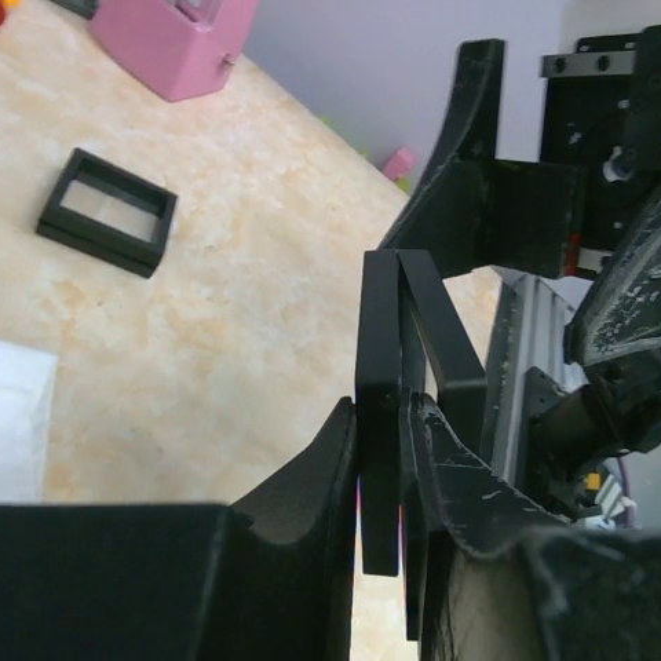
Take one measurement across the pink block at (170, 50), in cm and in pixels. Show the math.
True span ≈ 11.9 cm
Edges: (105, 50), (241, 50)
Apparent span = 241 − 105 = 136 px
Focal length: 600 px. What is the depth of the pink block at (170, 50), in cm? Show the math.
Depth = focal length × true span ÷ apparent span = 600 × 11.9 ÷ 136 = 52.5 cm
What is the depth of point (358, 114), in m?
0.743
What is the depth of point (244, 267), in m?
0.439
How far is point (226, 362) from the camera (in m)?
0.372
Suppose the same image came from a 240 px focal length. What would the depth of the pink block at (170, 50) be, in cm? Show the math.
Depth = focal length × true span ÷ apparent span = 240 × 11.9 ÷ 136 = 21.0 cm
